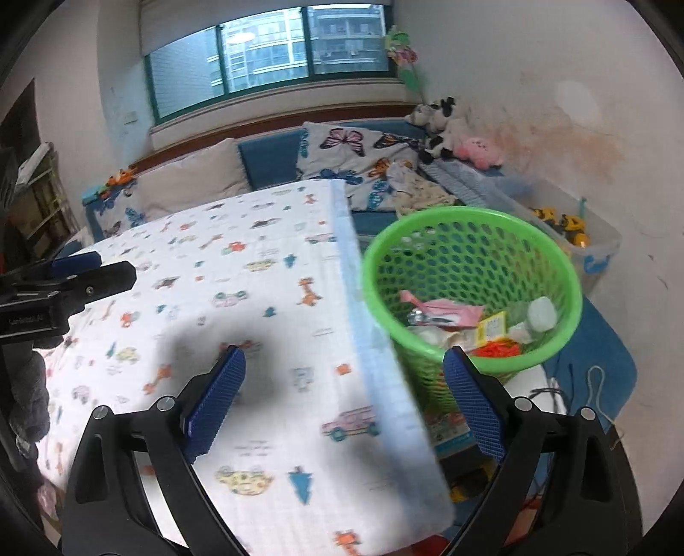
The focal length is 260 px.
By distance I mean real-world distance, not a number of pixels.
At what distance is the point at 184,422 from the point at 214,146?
1337 mm

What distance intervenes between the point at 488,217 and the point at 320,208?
0.303m

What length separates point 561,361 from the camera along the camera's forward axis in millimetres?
457

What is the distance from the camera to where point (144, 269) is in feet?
1.319

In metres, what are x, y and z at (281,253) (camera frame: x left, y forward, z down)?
(0.094, 0.387, -0.034)

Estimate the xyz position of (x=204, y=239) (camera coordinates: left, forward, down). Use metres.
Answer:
(0.269, 0.455, -0.070)

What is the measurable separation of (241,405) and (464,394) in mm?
197

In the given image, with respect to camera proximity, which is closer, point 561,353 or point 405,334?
point 405,334

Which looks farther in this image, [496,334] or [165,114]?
[165,114]

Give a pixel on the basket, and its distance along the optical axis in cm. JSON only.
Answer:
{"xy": [470, 257], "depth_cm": 39.5}

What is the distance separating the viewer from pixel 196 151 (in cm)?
131.6

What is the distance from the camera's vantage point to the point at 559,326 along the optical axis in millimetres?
205

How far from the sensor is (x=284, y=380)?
0.227 m

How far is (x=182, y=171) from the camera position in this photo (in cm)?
103.0

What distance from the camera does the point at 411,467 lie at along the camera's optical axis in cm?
15.4

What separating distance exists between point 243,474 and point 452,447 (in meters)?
0.341

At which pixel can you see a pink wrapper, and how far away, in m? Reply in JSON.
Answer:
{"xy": [445, 308], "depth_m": 0.362}

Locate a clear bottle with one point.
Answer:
[541,314]

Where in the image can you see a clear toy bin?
(594, 246)

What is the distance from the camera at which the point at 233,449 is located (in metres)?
0.173

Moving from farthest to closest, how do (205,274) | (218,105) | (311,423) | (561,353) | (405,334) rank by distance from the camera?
(218,105), (561,353), (205,274), (405,334), (311,423)
